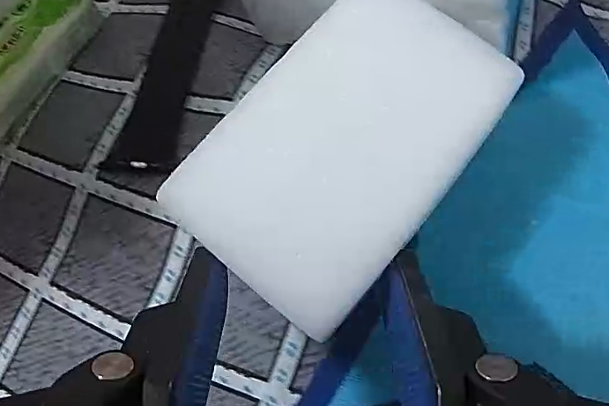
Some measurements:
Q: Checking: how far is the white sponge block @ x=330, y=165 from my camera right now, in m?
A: 0.113 m.
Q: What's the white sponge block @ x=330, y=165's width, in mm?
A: 47 mm.
